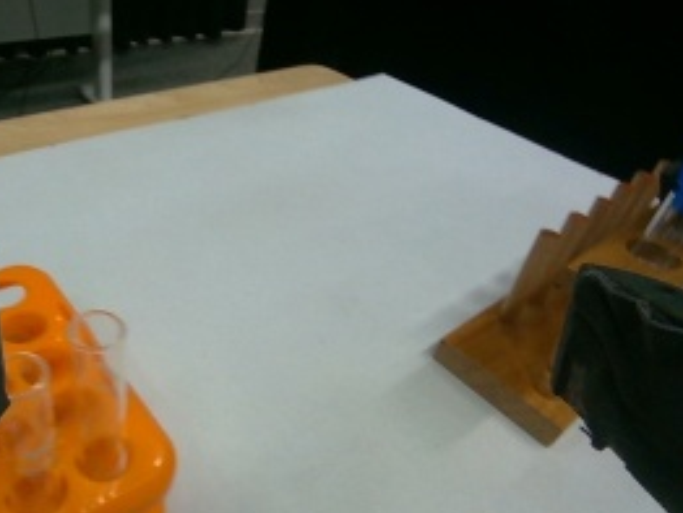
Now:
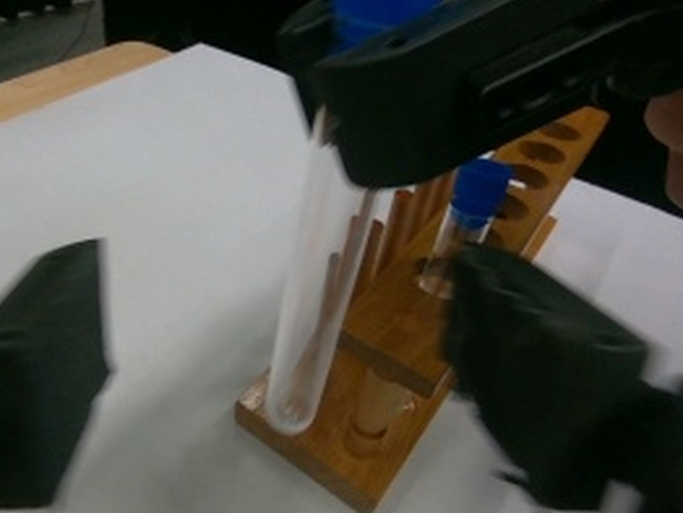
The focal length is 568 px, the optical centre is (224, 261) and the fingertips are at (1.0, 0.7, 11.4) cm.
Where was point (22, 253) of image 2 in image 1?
[256, 208]
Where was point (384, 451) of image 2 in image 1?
[568, 397]
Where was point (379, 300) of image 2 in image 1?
[599, 258]
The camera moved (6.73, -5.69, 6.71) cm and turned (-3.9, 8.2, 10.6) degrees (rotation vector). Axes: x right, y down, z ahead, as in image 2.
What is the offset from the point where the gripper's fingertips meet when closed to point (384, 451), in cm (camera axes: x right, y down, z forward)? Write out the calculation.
Same point in image 1: (568, 397)
Lens distortion: small
With the camera's turn undone = (568, 397) rotated by (3.9, -8.2, -10.6) degrees = (476, 296)
Shift in y = 296 − 451 = -155 px
Pixels from centre = 296 − 261 = 35 px
Depth = (focal length × move down − pixels from centre × move ahead) ÷ shift = (568 × (-5.69) − 35 × 6.71) ÷ (-155) = (-3231.92 − 234.85) ÷ (-155) = -3466.77 ÷ (-155) = 22.4 cm
Right of the camera = (x − centre x) × depth ÷ focal length = (384 − 224) × 22.4 ÷ 568 = 6.3 cm
Down from the camera = (y − centre y) × depth ÷ focal length = (451 − 261) × 22.4 ÷ 568 = 7.5 cm
Offset = (right, down, depth) − fingertips = (6.3, 7.5, 22.4) − (1.0, 0.7, 11.4) = (5.3, 6.8, 11.0) cm
Between the fingers? no
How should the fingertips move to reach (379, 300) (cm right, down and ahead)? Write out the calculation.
Same point in image 1: (599, 258)
Lens distortion: small
With the camera's turn undone = (599, 258) rotated by (3.9, -8.2, -10.6) degrees = (484, 164)
Shift in y = 164 − 300 = -136 px
Pixels from centre = 164 − 261 = -97 px
Depth = (focal length × move down − pixels from centre × move ahead) ÷ shift = (568 × (-5.69) − (-97) × 6.71) ÷ (-136) = (-3231.92 − (-650.87)) ÷ (-136) = -2581.05 ÷ (-136) = 19.0 cm
Right of the camera = (x − centre x) × depth ÷ focal length = (379 − 224) × 19.0 ÷ 568 = 5.2 cm
Down from the camera = (y − centre y) × depth ÷ focal length = (300 − 261) × 19.0 ÷ 568 = 1.3 cm
Offset = (right, down, depth) − fingertips = (5.2, 1.3, 19.0) − (1.0, 0.7, 11.4) = (4.2, 0.6, 7.6) cm
Between the fingers? no
